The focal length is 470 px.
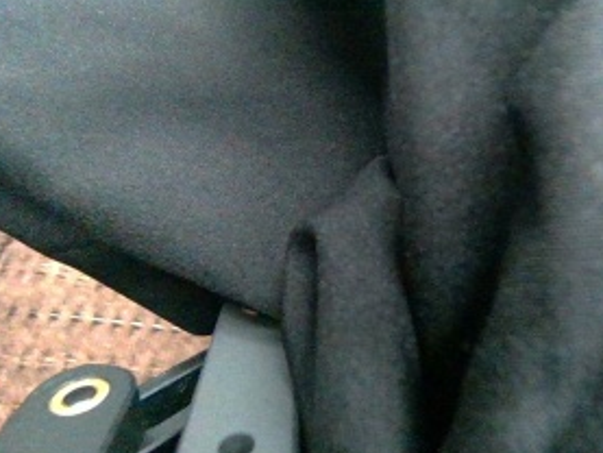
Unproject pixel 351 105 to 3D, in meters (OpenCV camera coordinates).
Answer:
(0.011, -0.025, 0.097)

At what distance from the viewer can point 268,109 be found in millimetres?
98

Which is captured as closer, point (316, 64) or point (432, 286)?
point (432, 286)

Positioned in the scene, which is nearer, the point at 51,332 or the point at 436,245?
the point at 436,245

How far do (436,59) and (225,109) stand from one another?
0.150 feet

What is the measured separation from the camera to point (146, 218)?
90 millimetres

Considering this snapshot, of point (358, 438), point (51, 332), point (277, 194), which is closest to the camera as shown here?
point (358, 438)

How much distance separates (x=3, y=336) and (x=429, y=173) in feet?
1.005

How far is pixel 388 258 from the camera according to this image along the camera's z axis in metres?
0.072

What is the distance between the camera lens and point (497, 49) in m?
0.067

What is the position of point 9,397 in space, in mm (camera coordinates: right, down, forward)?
(-160, 95, 285)

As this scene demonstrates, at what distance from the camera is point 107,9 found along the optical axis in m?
0.103

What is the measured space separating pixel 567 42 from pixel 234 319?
67mm

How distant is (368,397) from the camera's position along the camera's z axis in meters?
0.062

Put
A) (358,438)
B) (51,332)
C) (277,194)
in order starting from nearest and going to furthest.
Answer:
(358,438) → (277,194) → (51,332)

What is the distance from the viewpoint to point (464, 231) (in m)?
0.067

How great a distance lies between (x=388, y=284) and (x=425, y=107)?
1.07 inches

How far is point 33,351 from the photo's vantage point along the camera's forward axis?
295mm

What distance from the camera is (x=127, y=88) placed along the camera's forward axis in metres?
0.099

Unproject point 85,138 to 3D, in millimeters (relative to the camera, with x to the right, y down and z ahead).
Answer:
(-40, -17, 95)

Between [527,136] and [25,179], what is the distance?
8.8cm

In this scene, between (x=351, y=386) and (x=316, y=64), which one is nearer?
(x=351, y=386)

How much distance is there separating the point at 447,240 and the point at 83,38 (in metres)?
0.084
